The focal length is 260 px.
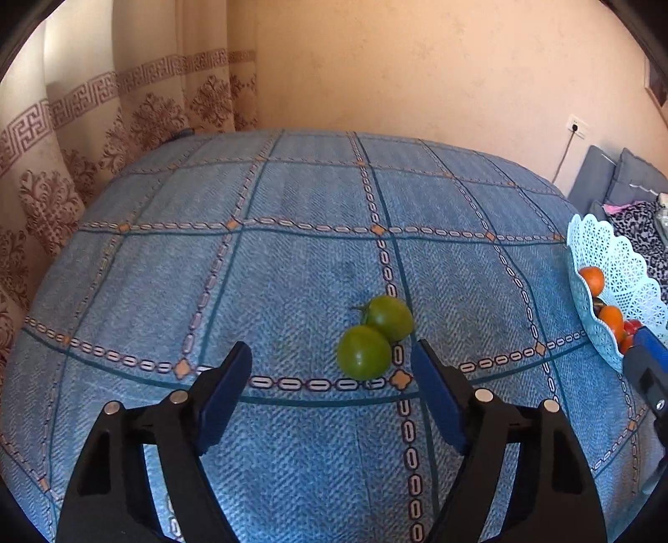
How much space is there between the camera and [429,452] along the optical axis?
10.8 centimetres

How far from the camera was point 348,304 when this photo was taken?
171 millimetres

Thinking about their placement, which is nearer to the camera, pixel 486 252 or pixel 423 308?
pixel 423 308

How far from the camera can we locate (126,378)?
0.11 metres

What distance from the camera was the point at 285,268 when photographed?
0.18 m

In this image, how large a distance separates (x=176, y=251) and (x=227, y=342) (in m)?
0.10

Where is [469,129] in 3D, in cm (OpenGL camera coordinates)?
(59.8, 63.1, -85.8)

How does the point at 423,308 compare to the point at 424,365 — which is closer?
the point at 424,365

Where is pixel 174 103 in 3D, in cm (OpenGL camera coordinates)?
(-31.8, 35.2, -36.1)

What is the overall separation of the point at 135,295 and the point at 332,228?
173mm

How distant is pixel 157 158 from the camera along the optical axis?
0.990 ft

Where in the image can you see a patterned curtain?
(84, 138)

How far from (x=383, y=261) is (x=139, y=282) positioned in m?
0.20

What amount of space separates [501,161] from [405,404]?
1.670 ft

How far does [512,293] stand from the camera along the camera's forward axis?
7.23 inches

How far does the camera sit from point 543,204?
0.955ft

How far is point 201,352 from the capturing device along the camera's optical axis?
13.2cm

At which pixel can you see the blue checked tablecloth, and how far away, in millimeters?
(292, 259), 190 millimeters

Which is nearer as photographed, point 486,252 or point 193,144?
point 486,252
